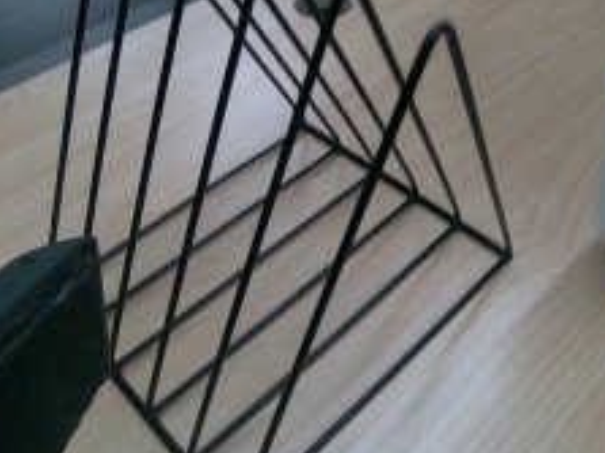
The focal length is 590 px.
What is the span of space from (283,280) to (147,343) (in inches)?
2.98

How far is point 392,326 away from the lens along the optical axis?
0.29m

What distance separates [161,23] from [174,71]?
0.07 m

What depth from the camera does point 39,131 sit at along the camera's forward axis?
401 mm

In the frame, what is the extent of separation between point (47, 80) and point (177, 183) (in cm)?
16.1

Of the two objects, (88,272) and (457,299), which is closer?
(88,272)

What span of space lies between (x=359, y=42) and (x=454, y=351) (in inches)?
10.67

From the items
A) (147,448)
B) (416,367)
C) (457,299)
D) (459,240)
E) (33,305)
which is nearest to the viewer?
(33,305)

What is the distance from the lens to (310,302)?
30.3cm

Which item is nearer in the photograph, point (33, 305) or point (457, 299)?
point (33, 305)

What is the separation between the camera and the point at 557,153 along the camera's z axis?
36.8 cm

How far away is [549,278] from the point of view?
1.005 ft

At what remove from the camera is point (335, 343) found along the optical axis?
287mm

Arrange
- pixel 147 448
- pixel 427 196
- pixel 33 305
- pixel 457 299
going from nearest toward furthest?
1. pixel 33 305
2. pixel 147 448
3. pixel 457 299
4. pixel 427 196

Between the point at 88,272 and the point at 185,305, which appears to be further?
the point at 185,305

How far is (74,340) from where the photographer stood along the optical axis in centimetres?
8.0

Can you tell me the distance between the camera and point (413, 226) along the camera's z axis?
1.090ft

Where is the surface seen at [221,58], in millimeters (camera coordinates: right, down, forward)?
(-62, -129, 451)

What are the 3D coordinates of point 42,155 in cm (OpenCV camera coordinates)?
(-17.0, -4.6, 38.5)

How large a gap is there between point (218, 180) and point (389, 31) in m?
0.20

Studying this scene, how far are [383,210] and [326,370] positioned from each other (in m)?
0.11

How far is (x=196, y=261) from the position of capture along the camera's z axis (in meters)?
0.33

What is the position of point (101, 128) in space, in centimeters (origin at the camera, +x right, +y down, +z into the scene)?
(-8.3, -4.0, 24.4)
